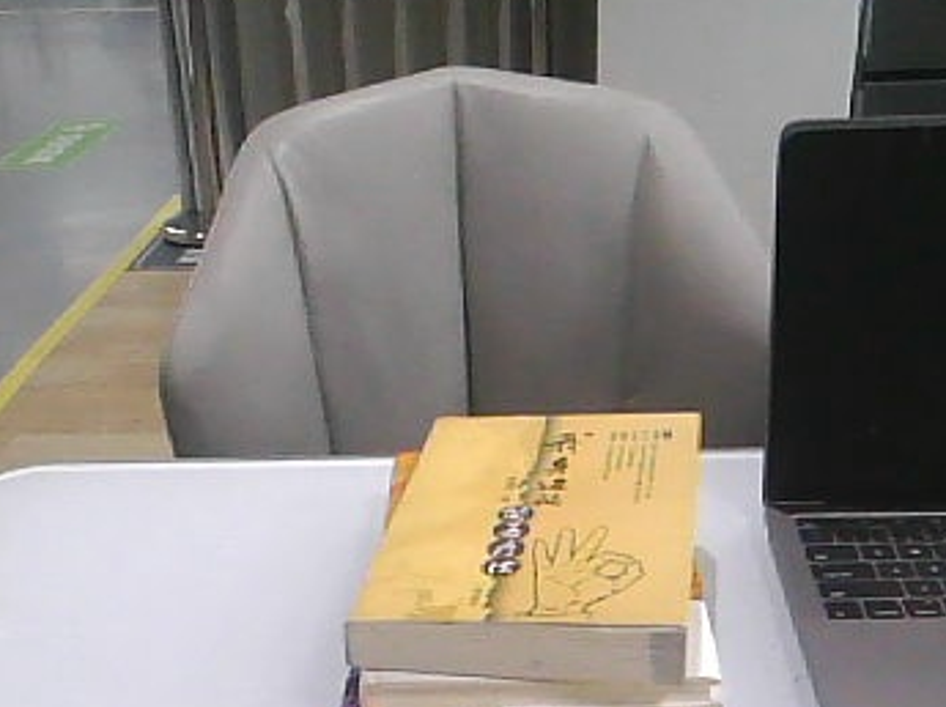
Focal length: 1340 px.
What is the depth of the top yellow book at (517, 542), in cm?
62.9
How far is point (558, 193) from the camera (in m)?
1.06
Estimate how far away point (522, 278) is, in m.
1.08
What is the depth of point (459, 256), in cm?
108.6
